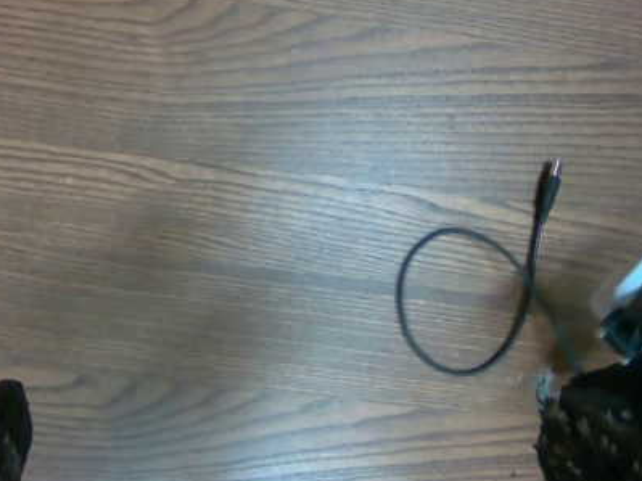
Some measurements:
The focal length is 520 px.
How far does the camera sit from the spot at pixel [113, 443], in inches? About 14.8 in from the camera.
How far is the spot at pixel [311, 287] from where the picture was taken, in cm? The spot at pixel [311, 287] sits about 39.1 cm away.
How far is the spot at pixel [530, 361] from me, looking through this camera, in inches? About 16.3 in.
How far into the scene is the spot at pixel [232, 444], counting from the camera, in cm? 38.7 cm or so.
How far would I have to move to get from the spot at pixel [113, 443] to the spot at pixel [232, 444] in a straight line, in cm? Around 8.7 cm.
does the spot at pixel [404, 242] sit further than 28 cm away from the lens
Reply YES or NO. YES.
